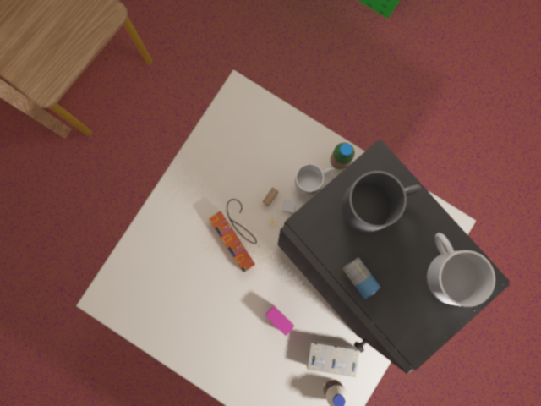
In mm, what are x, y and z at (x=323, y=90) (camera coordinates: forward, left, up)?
(2452, -214, 457)

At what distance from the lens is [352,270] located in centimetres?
99.0

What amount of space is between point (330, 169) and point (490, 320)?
1.16 metres

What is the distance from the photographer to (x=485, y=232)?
2385 mm

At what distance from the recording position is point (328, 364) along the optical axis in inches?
60.26

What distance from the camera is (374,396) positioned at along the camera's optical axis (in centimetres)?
231.6

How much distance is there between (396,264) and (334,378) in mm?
684

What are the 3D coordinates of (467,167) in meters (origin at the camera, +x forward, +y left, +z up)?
(2.414, -0.784, 0.140)

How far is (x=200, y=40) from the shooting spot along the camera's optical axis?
247.7 cm

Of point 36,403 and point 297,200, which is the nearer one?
point 297,200

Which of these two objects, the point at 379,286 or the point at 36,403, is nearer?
the point at 379,286

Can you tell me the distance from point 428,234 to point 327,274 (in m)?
0.18

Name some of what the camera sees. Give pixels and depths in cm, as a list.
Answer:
- box [232,241]: 160.0 cm
- battery [361,277]: 98.8 cm

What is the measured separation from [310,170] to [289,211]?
0.13 meters

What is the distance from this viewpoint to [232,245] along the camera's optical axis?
1.60 metres

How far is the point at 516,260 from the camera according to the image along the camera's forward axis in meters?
2.37

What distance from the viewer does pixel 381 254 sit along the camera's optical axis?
3.361ft

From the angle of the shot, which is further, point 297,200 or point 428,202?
point 297,200
